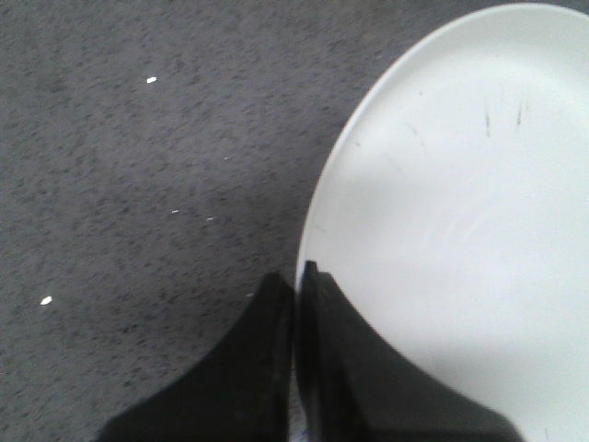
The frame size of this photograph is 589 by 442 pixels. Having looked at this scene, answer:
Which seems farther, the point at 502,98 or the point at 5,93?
the point at 5,93

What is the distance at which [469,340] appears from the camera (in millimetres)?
163

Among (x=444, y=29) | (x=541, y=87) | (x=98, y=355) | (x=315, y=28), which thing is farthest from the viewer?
(x=315, y=28)

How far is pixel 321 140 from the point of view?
31.0 centimetres

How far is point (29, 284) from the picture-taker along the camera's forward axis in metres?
0.262

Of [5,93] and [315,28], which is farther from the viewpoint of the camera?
[315,28]

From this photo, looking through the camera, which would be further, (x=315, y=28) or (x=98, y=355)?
(x=315, y=28)

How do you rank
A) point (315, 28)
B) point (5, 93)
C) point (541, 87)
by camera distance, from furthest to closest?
point (315, 28), point (5, 93), point (541, 87)

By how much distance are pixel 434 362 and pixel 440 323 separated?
0.013 m

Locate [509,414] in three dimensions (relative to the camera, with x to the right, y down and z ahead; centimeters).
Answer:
(7.8, 7.8, 16.5)

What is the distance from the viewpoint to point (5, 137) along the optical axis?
11.35 inches

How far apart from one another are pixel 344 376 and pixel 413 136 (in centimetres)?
10.5

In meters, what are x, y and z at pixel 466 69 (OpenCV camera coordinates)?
(0.060, -0.046, 0.160)

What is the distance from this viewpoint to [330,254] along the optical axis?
5.76 inches

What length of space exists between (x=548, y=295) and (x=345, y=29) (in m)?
0.242

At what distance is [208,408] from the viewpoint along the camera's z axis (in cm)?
6.0

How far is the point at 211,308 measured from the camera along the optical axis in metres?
0.268

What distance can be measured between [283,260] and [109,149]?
0.133 meters

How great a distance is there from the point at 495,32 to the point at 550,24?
0.021 meters

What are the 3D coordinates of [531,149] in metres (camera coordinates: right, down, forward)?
(0.089, -0.019, 0.172)

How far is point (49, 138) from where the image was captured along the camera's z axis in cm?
29.1

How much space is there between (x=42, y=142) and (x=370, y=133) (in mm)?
232

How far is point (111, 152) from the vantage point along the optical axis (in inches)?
11.50
